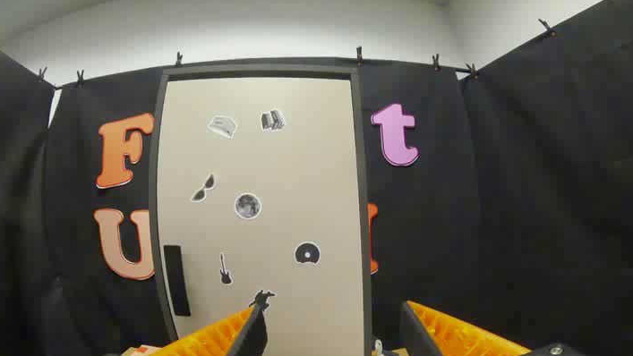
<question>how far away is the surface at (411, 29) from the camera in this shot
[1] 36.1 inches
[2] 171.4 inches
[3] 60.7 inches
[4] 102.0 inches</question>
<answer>3</answer>
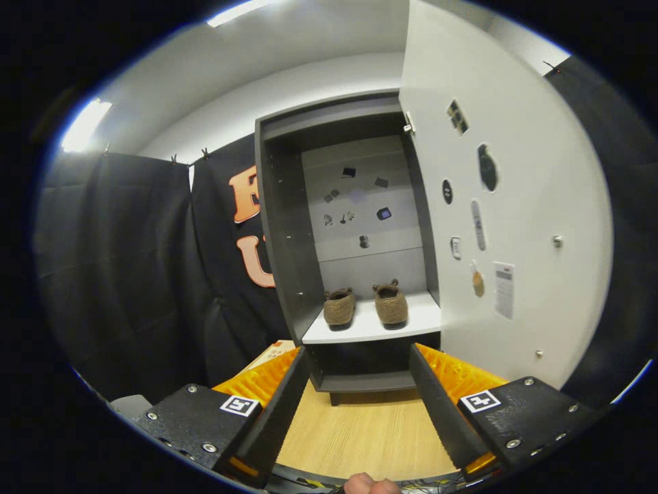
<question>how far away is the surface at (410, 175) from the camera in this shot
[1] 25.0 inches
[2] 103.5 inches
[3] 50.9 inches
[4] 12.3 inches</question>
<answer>1</answer>
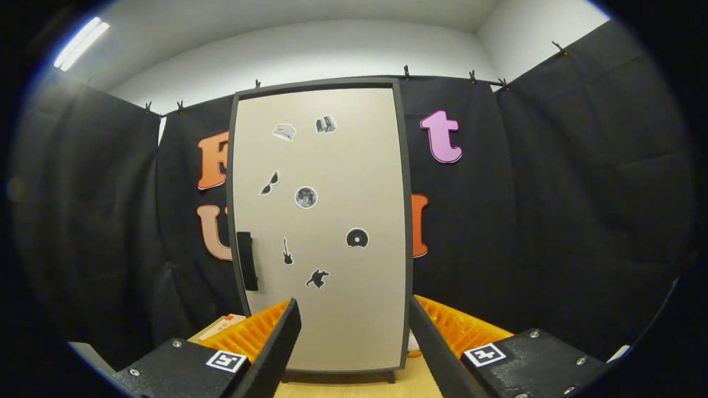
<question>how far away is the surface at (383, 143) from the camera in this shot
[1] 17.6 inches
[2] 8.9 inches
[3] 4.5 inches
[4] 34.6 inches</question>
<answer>1</answer>
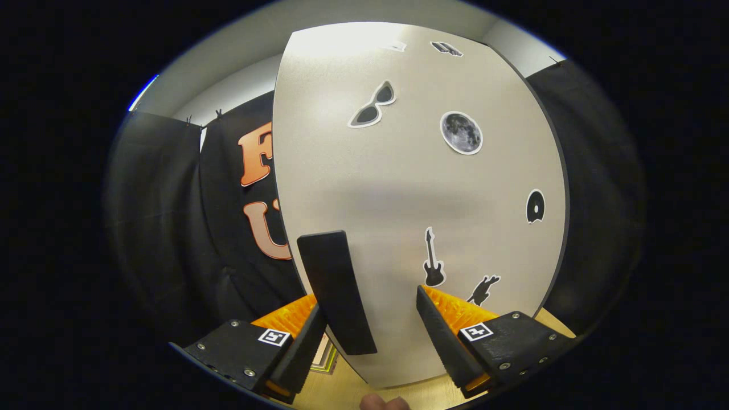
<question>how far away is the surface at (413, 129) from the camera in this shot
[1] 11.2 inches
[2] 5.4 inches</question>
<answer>2</answer>
